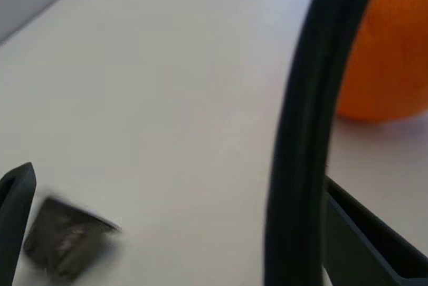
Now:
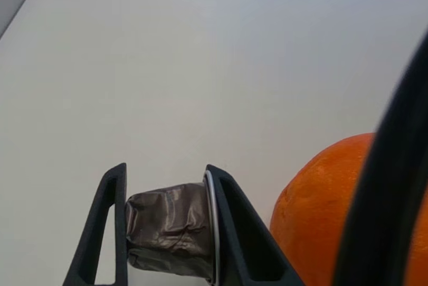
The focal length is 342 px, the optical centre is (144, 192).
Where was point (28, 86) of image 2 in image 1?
out of view
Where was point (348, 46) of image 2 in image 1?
out of view
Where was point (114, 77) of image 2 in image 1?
out of view
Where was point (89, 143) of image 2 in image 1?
[164, 22]
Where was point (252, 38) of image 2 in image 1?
out of view
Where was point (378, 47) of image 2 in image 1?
out of view
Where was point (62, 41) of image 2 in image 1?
out of view
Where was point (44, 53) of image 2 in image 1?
out of view
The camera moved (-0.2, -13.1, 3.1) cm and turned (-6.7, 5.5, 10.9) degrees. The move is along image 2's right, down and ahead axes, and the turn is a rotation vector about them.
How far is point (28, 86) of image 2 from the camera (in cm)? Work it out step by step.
Same point in image 1: out of view, so can't triangulate
Estimated depth ~ 25.0 cm
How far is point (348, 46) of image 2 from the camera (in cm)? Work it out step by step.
Same point in image 1: out of view, so can't triangulate
Estimated depth ~ 24.6 cm
